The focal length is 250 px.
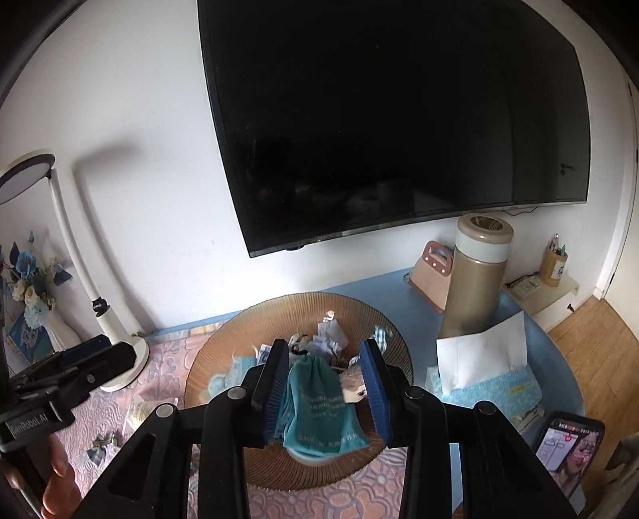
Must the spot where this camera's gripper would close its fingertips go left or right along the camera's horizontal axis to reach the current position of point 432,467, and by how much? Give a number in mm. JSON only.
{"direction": "right", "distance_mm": 26}

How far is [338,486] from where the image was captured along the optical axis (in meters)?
0.199

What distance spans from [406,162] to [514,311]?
0.263m

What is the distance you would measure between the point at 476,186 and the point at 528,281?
571mm

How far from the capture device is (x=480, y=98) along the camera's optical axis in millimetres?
240

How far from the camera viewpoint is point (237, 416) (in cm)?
6.5

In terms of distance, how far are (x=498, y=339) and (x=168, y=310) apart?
578mm

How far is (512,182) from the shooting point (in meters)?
0.331

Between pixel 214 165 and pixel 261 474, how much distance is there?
41.7 centimetres

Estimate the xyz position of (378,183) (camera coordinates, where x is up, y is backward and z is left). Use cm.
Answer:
(13.1, -30.0, -7.4)

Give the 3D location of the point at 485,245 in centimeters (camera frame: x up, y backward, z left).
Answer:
(3.8, -21.1, -16.8)

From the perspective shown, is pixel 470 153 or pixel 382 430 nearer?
pixel 382 430

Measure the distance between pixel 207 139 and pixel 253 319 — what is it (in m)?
0.292

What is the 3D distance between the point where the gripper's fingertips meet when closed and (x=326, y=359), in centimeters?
17.4

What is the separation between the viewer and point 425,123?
261mm

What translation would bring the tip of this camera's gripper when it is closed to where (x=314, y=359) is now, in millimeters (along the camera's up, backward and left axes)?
(-55, -155, 10)

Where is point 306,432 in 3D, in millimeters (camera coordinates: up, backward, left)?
(-139, -198, 14)

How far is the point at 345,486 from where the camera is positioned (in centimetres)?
19.8

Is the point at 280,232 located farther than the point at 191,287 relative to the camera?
No

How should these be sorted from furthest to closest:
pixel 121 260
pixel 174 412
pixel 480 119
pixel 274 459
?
1. pixel 121 260
2. pixel 480 119
3. pixel 274 459
4. pixel 174 412

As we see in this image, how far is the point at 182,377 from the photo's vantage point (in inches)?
13.65

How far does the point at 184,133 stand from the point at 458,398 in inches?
20.50

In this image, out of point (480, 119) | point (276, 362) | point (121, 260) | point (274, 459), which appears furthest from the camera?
point (121, 260)

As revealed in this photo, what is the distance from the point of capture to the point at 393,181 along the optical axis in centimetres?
30.2

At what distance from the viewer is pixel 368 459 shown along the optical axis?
170 millimetres

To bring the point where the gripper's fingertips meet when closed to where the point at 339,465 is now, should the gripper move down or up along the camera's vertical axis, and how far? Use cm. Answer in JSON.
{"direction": "down", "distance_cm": 13.0}

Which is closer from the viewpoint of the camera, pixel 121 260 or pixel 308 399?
pixel 308 399
